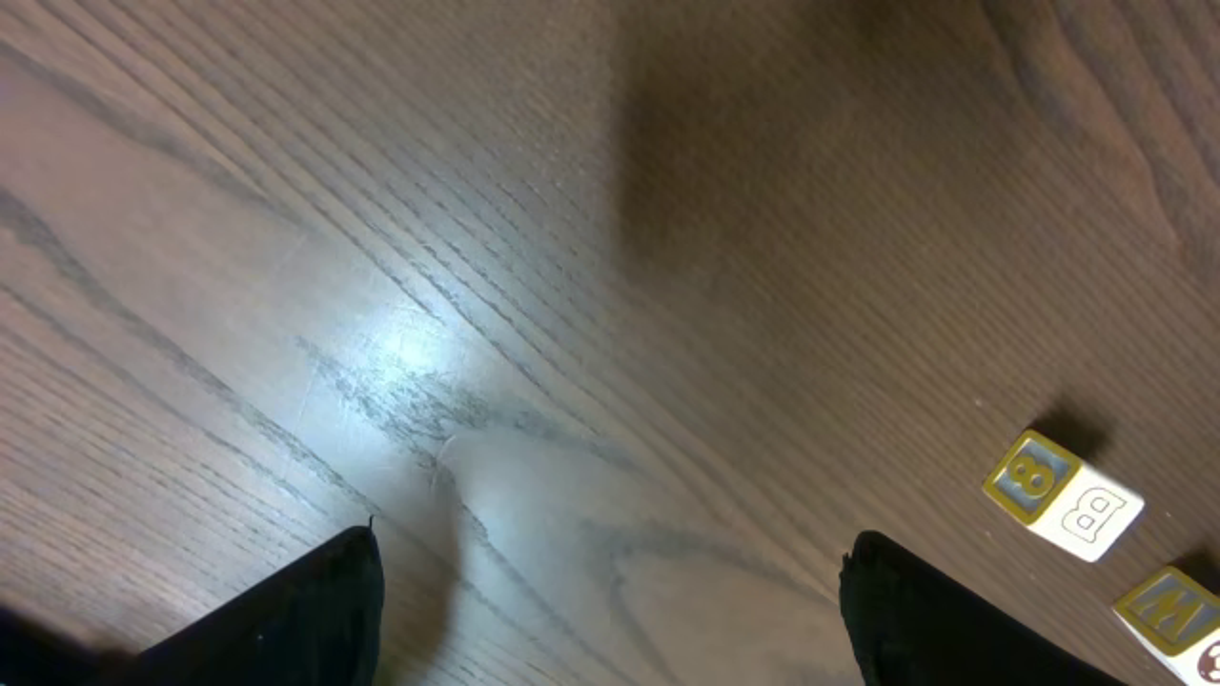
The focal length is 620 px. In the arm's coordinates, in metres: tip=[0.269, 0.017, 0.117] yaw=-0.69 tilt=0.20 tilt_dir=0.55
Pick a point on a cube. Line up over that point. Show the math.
Cube: pixel (1070, 504)
Going straight down, the gripper lands at: (588, 344)
Gap right in the image ≈ 0.164 m
Gap up in the image ≈ -0.048 m
Image right, in the arm's axes = (cos(yaw), sin(yaw)) = (cos(-0.69), sin(-0.69)) = (0.771, -0.637)
Image up, in the arm's axes = (-sin(yaw), cos(yaw)) = (0.637, 0.771)
Move = gap right * image right + gap up * image up = 0.164 * (0.771, -0.637) + (-0.048) * (0.637, 0.771) = (0.096, -0.141) m
New position = tip + move = (0.269, 0.017) + (0.096, -0.141) = (0.365, -0.124) m
Distance to move = sqrt(0.096^2 + (-0.141)^2) = 0.171 m
Lined up to begin with (within 0.02 m)? 0.171 >= 0.02, so no
